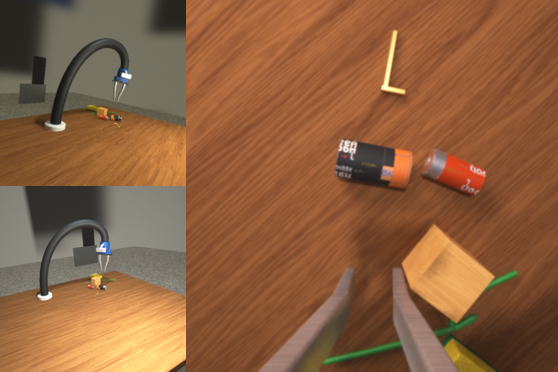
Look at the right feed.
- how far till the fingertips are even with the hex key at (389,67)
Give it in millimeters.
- 104 millimeters along the approach axis.
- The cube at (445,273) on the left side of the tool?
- No.
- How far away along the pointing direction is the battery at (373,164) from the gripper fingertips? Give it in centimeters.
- The battery at (373,164) is 7.6 centimeters ahead.
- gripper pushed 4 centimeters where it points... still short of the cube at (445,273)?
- Yes.
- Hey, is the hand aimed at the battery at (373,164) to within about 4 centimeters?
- No.
